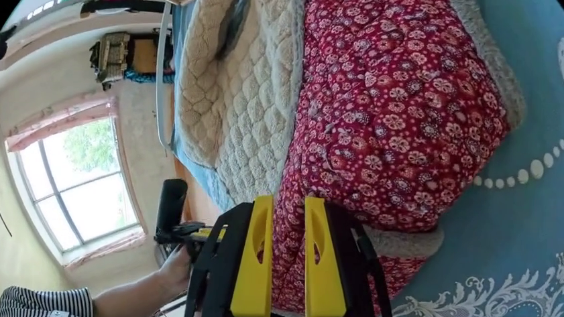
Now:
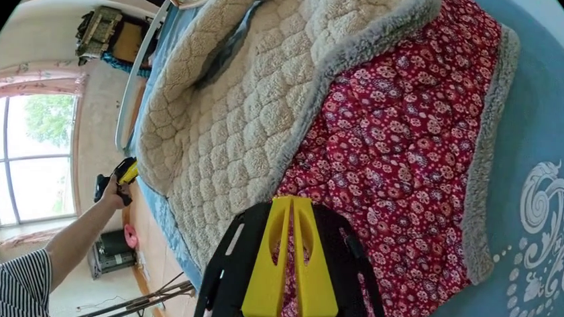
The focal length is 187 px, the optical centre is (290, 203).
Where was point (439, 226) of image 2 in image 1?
[450, 62]
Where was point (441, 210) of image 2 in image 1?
[443, 43]
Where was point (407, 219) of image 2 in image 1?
[409, 65]
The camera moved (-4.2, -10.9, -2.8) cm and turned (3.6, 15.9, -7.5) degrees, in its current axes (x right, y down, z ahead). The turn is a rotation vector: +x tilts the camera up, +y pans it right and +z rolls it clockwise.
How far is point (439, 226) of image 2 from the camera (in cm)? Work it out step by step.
In image 1: (450, 62)
Lens distortion: too large to triangulate
Estimated depth ≈ 15.1 cm
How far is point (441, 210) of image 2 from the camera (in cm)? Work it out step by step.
In image 1: (443, 43)
Lens distortion: too large to triangulate
Estimated depth ≈ 14.7 cm
